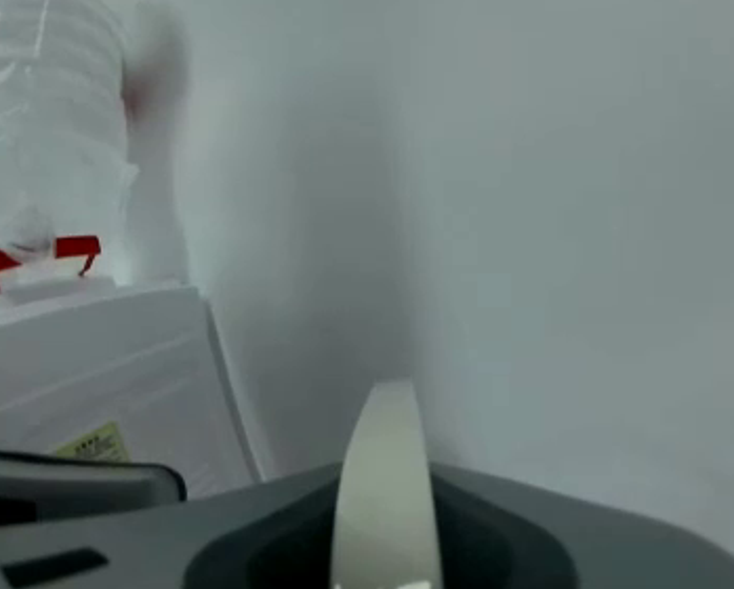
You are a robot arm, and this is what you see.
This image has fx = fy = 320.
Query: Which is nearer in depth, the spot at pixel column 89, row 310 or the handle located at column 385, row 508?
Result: The handle located at column 385, row 508
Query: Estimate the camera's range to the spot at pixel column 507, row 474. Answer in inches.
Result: About 10.1 in
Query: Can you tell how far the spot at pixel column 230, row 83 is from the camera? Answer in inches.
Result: About 11.1 in
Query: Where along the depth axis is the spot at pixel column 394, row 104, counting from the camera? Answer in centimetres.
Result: About 23.7 cm
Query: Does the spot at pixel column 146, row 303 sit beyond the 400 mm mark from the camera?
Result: No
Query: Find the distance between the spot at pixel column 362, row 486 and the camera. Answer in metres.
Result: About 0.080 m
